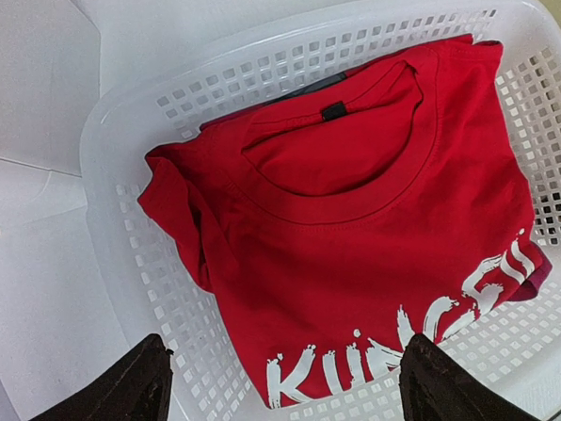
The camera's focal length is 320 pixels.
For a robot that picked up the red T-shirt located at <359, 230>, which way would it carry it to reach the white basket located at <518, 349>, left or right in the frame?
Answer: right
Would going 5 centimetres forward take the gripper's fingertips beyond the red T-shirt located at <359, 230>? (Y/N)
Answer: N
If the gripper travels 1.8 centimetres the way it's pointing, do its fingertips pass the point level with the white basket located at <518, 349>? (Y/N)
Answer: N
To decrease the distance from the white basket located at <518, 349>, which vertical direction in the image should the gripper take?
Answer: down
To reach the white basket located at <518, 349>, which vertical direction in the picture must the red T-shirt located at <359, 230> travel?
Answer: down
